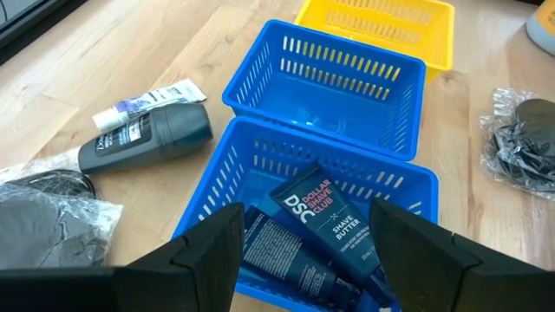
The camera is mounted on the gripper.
**Question:** As the camera sees it, are both 'the gripper isn't left of the small tube @ (184, 94)' and 'the small tube @ (184, 94) isn't right of the gripper' true?
**Answer:** yes

**Question:** Shifting my gaze from the small tube @ (184, 94) to the dark tube @ (309, 196) in this shot, do my eyes move right or left?
**Answer:** right

**Question:** If the yellow tray @ (405, 26) were dragged vertically to the bottom of the photo, would the bottom-left quarter contain it?
**Answer:** no

